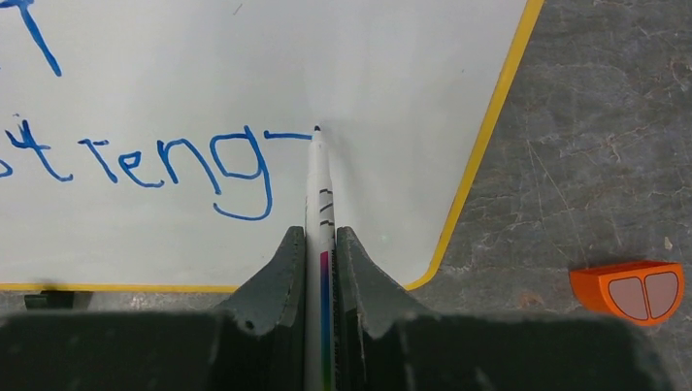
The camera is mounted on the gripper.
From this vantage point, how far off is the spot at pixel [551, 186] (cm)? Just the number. 32.7
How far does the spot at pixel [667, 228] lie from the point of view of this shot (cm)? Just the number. 33.7
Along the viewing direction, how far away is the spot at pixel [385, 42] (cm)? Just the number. 16.2
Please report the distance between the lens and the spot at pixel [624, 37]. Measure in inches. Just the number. 13.7
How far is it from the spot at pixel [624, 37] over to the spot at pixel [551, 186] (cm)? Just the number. 14.3
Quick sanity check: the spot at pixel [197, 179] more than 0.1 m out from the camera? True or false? true
